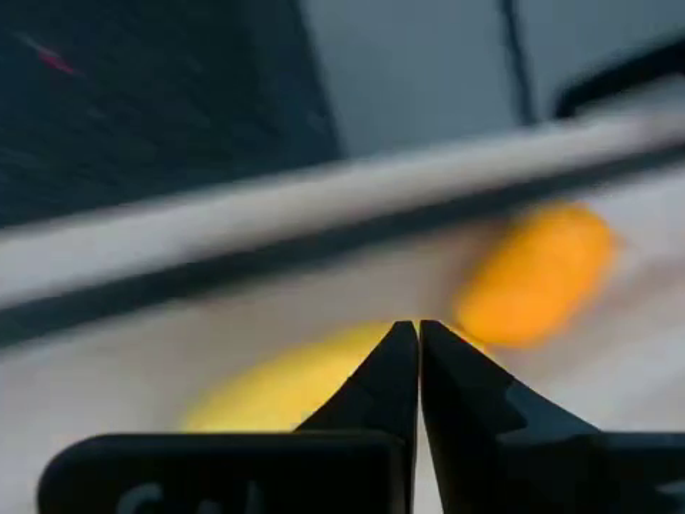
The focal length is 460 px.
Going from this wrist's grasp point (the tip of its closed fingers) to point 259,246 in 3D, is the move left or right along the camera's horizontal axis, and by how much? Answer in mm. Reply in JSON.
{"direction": "left", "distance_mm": 58}

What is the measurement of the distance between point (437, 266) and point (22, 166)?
8.26 inches

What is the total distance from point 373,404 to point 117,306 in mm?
179

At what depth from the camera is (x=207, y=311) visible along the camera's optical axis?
0.758 ft

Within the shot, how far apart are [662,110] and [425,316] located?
9.64 inches

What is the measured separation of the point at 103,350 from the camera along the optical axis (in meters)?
0.216

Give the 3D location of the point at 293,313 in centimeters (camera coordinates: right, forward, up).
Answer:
(-2.5, 24.5, -3.0)

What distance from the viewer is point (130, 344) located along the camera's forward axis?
8.66 inches

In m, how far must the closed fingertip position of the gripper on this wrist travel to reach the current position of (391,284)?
0.155

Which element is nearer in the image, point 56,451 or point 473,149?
point 56,451

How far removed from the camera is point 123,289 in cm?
21.1

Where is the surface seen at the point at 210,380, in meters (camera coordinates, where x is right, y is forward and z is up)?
(-0.064, 0.231, -0.061)

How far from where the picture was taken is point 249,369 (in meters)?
0.237

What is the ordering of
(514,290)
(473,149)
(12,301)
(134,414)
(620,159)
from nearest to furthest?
1. (12,301)
2. (134,414)
3. (514,290)
4. (473,149)
5. (620,159)

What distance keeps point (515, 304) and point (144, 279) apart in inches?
7.27

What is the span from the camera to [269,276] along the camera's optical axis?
24.1cm

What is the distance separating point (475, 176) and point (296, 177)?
10.6 cm

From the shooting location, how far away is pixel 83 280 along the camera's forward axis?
0.675 ft

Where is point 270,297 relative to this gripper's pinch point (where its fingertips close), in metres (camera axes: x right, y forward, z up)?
(-0.054, 0.133, -0.001)

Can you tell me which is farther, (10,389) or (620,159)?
(620,159)

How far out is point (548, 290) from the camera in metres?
0.247

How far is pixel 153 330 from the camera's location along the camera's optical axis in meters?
0.223

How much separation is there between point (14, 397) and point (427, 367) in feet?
0.657

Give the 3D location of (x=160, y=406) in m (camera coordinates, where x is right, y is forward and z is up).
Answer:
(-0.086, 0.224, -0.071)

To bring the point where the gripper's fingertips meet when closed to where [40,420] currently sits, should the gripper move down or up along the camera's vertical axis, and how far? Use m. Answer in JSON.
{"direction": "down", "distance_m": 0.051}

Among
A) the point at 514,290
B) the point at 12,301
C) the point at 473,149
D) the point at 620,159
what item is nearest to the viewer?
the point at 12,301

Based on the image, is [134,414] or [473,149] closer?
[134,414]
